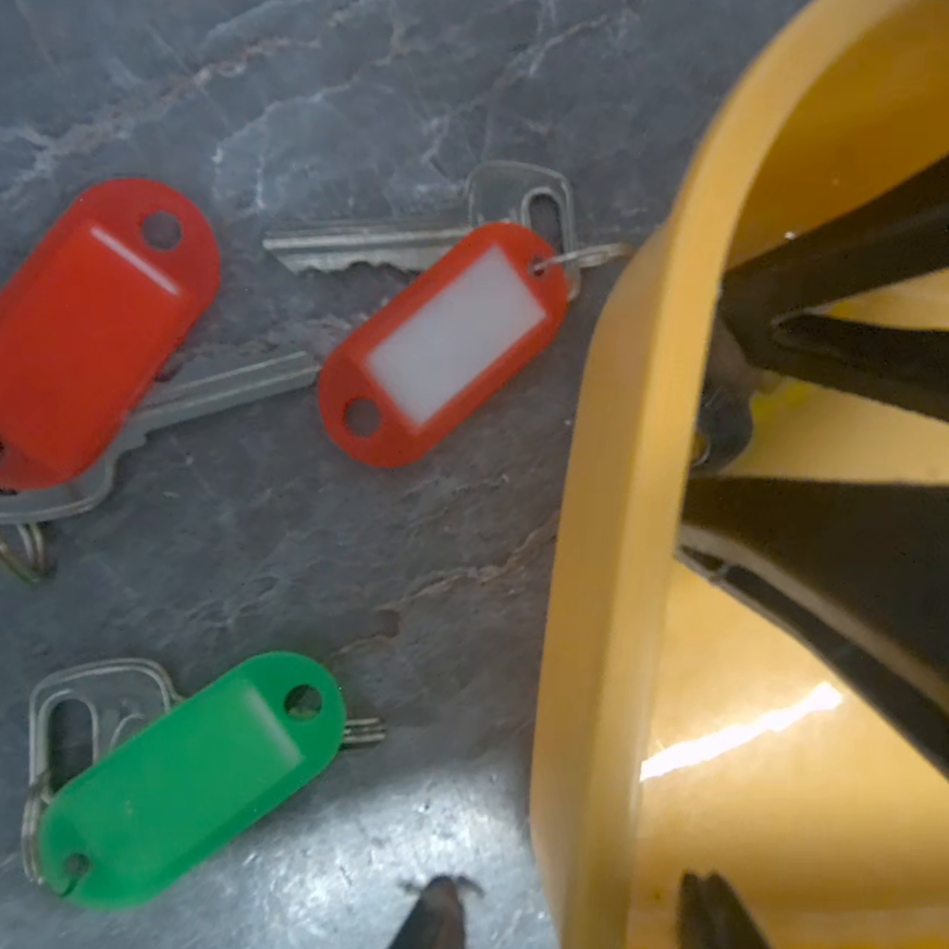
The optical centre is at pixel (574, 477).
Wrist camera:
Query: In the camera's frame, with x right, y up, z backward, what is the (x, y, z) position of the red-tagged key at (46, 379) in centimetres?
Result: -7.7, 1.5, -10.8
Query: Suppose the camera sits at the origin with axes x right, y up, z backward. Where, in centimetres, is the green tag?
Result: -5.4, -3.9, -11.9
